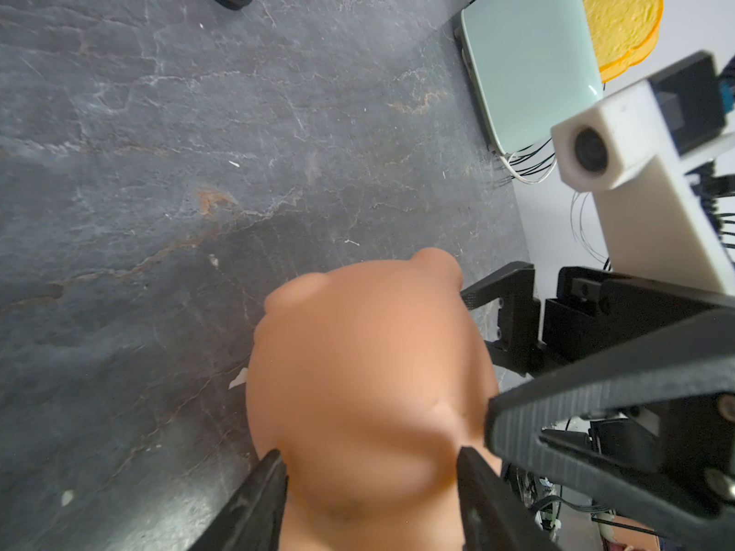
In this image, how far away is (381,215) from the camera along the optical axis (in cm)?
26.3

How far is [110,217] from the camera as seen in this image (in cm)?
12.2

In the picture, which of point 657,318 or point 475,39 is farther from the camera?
point 475,39

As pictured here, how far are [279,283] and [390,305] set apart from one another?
9.5 centimetres

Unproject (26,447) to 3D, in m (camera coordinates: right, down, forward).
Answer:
(-0.105, 0.050, 0.095)

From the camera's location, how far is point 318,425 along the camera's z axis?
0.088m

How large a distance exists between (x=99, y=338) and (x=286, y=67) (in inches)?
7.34

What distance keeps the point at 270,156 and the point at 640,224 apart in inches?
7.37

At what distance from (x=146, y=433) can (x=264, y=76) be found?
0.190 metres

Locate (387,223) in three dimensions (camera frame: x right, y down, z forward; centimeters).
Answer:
(1.8, -4.2, 26.7)

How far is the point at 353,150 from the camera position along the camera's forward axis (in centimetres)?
25.0

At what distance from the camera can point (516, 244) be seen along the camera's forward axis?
57.2cm

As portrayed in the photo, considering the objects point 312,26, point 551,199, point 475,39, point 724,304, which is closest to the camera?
point 724,304

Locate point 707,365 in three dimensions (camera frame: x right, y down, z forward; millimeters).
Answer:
(91, 22, 82)

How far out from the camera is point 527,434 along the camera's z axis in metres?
0.095

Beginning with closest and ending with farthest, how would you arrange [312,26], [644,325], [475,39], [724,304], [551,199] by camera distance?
[724,304] → [644,325] → [312,26] → [475,39] → [551,199]

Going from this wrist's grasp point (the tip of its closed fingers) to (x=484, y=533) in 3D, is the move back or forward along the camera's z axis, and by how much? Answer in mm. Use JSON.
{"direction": "back", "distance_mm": 22}

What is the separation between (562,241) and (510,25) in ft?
1.263

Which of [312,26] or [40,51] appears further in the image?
[312,26]

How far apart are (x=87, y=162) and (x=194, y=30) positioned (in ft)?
0.306

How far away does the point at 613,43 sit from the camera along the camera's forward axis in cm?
43.0

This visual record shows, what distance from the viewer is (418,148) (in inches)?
13.35

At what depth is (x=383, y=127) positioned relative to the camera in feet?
0.954

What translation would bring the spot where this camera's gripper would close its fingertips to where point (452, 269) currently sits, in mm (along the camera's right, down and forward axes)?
(34, -54, 31)

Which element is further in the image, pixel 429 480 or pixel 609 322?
pixel 609 322

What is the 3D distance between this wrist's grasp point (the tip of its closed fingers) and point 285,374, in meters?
0.034

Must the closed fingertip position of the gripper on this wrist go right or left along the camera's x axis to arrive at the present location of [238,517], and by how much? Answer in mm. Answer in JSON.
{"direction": "left", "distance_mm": 28}
